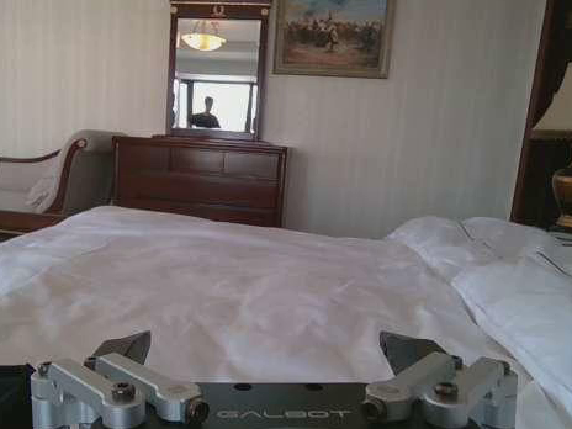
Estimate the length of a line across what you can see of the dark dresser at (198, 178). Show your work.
True span ≈ 112.0 cm
Endpoints: (116, 173), (283, 185)
Span in pixels = sqrt((283 - 116)^2 + (185 - 173)^2) = 167 px
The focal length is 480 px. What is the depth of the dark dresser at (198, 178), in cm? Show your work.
Distance from the camera = focal length * true span / span in pixels = 480 * 112.0 / 167 = 321.9 cm
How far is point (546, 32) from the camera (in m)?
2.984
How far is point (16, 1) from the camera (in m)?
3.630
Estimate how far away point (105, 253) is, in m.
1.079
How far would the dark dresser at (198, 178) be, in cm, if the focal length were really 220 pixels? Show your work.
Distance from the camera = focal length * true span / span in pixels = 220 * 112.0 / 167 = 147.5 cm
